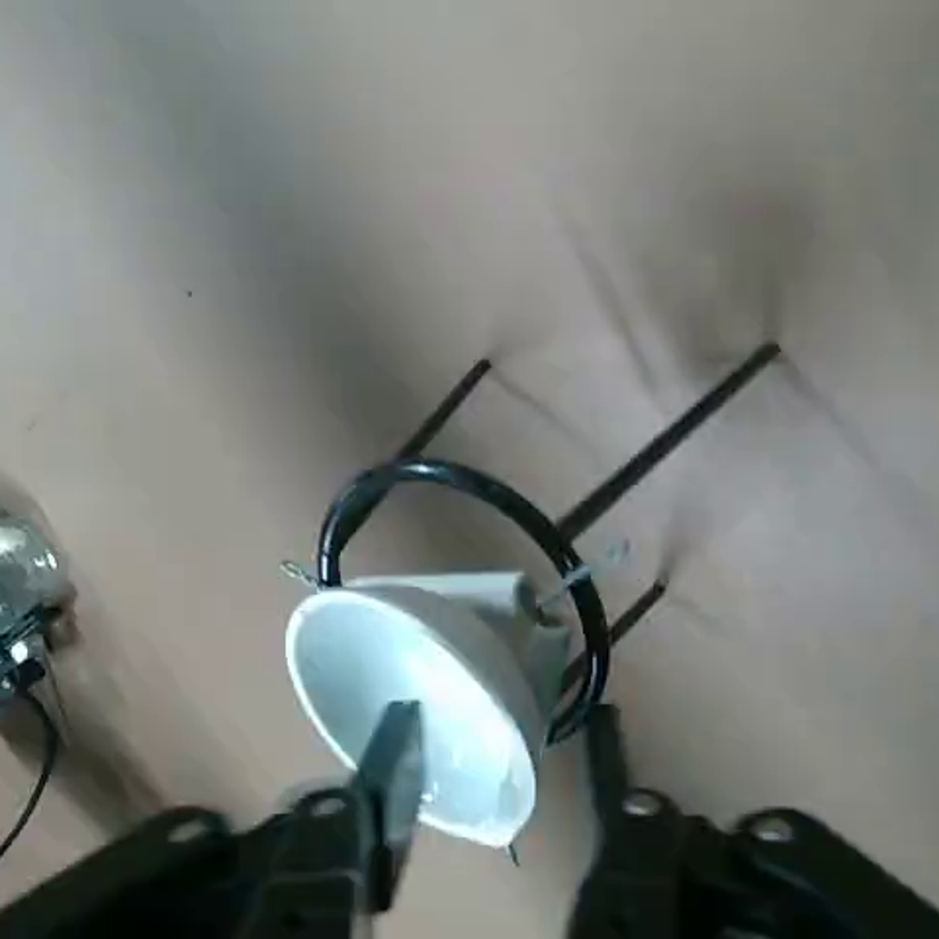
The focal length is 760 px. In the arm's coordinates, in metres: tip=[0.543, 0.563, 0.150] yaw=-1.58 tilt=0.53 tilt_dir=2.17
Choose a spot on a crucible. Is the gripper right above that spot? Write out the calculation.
Crucible: pixel (470, 728)
Going straight down, the gripper lands at: (528, 706)
Gap right in the picture ≈ -0.011 m
Gap up in the picture ≈ -0.005 m
Picture right, in the arm's axes = (cos(yaw), sin(yaw)) = (cos(-1.58), sin(-1.58)) = (-0.009, -1.000)
Picture up, in the arm's axes = (-sin(yaw), cos(yaw)) = (1.000, -0.009)
Move = gap right × picture right + gap up × picture up = -0.011 × (-0.009, -1.000) + (-0.005) × (1.000, -0.009) = (-0.005, 0.011) m
Goal = tip + move = (0.543, 0.563) + (-0.005, 0.011) = (0.538, 0.574) m
Distance to move = √((-0.005)² + 0.011²) = 0.012 m
Lined up (within 0.02 m)? 0.012 < 0.02, so yes
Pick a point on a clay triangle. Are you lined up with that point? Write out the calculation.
Clay triangle: pixel (576, 578)
Going straight down, the gripper lands at: (528, 706)
Gap right in the picture ≈ 0.005 m
Gap up in the picture ≈ 0.025 m
Picture right, in the arm's axes = (cos(yaw), sin(yaw)) = (cos(-1.58), sin(-1.58)) = (-0.009, -1.000)
Picture up, in the arm's axes = (-sin(yaw), cos(yaw)) = (1.000, -0.009)
Move = gap right × picture right + gap up × picture up = 0.005 × (-0.009, -1.000) + 0.025 × (1.000, -0.009) = (0.025, -0.005) m
Goal = tip + move = (0.543, 0.563) + (0.025, -0.005) = (0.568, 0.558) m
Distance to move = √(0.025² + (-0.005)²) = 0.025 m
Lined up (within 0.02 m)? 0.025 ≥ 0.02, so no
